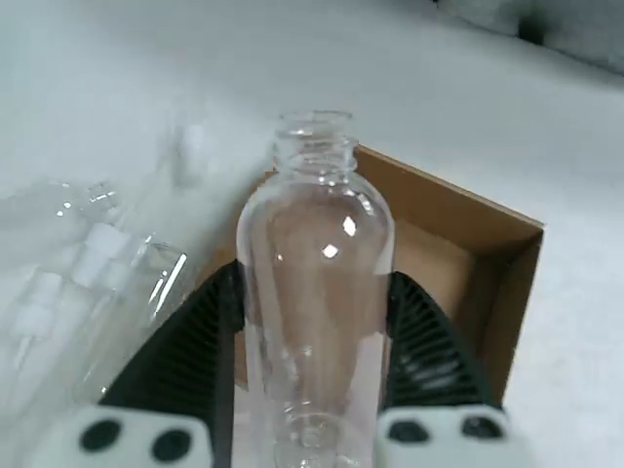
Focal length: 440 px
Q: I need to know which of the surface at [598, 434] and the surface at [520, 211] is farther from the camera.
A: the surface at [520, 211]
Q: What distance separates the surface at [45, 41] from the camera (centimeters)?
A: about 37.7 centimeters
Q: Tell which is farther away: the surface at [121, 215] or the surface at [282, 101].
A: the surface at [282, 101]
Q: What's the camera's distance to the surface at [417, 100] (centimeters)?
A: about 37.5 centimeters
